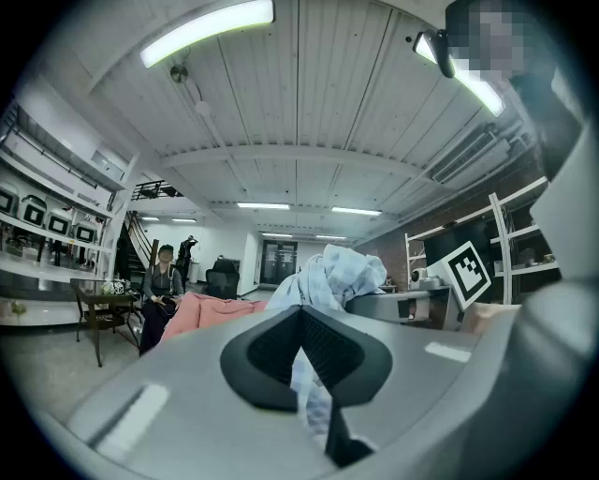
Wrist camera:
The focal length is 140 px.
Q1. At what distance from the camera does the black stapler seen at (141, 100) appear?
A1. Not found.

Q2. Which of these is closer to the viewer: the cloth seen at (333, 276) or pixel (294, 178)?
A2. The cloth seen at (333, 276).

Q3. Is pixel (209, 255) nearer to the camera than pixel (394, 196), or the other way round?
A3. Pixel (394, 196).

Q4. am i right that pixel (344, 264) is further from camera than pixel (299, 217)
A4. No.

